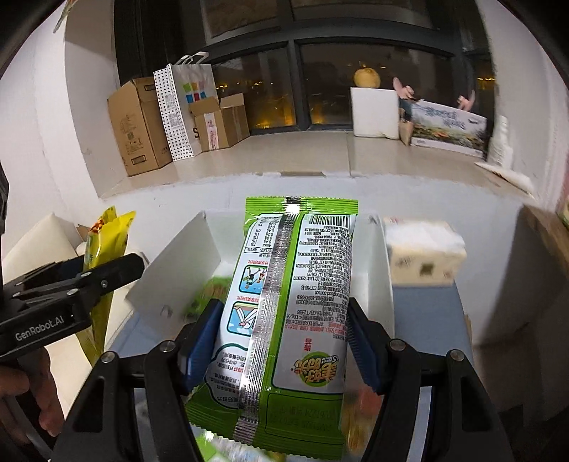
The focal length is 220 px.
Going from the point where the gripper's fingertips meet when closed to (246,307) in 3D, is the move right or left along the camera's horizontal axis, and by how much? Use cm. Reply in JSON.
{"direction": "left", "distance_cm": 1.8}

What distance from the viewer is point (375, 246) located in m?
0.28

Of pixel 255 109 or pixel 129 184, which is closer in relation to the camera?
pixel 129 184

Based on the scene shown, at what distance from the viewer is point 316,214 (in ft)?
0.44

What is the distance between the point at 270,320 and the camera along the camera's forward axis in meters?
0.10

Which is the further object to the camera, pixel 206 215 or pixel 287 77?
pixel 287 77

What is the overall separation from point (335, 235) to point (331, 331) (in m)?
0.06

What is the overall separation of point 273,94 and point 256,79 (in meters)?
0.11

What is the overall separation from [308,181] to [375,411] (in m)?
0.40

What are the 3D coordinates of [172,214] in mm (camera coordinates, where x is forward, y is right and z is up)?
(579, -315, 90)

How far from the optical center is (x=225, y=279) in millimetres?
378

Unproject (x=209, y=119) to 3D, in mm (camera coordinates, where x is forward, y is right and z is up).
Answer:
(683, -264, 468)

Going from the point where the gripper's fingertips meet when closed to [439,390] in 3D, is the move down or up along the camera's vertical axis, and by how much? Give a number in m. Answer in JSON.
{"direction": "down", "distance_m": 0.018}

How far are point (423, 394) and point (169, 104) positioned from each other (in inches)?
39.84

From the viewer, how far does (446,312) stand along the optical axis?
25.7 cm

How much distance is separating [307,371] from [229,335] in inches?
1.58

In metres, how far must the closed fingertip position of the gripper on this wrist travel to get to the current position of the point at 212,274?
0.30

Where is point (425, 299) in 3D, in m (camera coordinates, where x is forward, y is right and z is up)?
(0.286, 0.230, -0.085)

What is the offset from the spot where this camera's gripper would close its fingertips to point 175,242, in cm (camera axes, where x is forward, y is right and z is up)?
(17.4, -16.0, 4.1)

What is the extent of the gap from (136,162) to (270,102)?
0.63 metres

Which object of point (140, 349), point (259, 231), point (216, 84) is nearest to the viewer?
point (259, 231)

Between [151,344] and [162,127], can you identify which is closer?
[151,344]

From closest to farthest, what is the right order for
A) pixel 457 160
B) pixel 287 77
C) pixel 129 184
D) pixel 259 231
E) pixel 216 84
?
pixel 259 231 < pixel 457 160 < pixel 129 184 < pixel 287 77 < pixel 216 84

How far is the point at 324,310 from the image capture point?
95 millimetres

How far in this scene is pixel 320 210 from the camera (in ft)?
0.45

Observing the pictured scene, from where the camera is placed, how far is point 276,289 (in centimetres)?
10.6

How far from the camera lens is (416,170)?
1.255ft
